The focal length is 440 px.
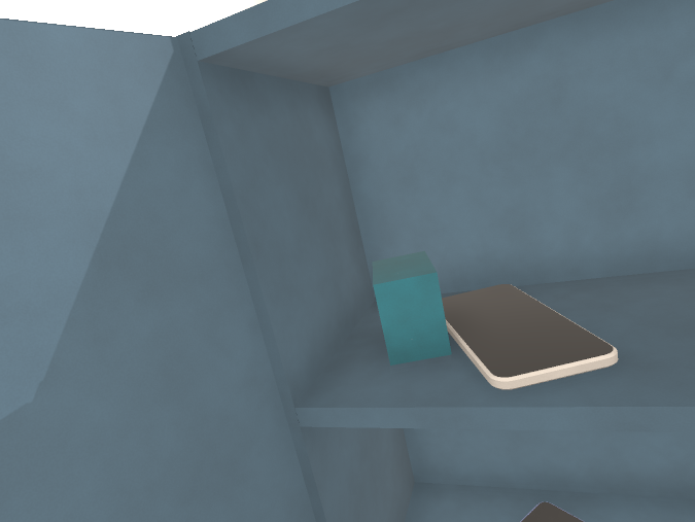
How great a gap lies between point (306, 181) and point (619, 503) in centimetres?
43.5

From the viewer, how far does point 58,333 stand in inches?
7.37

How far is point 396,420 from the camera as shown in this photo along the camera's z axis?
270 millimetres

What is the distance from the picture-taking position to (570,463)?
0.45 meters

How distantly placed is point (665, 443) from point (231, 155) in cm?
46.3

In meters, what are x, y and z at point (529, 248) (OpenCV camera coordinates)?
(0.167, -0.011, 0.409)

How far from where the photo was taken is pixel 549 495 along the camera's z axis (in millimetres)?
464

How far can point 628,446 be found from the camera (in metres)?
0.43

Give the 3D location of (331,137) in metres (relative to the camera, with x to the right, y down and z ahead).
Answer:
(-0.015, -0.115, 0.416)

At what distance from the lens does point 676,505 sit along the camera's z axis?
42.2 centimetres

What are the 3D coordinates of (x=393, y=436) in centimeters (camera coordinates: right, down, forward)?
(5.0, 18.8, 47.4)

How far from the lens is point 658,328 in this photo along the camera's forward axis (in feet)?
0.95

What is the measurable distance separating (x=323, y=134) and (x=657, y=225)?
11.50 inches

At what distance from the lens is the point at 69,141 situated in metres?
0.20

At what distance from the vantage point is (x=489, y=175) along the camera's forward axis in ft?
1.32
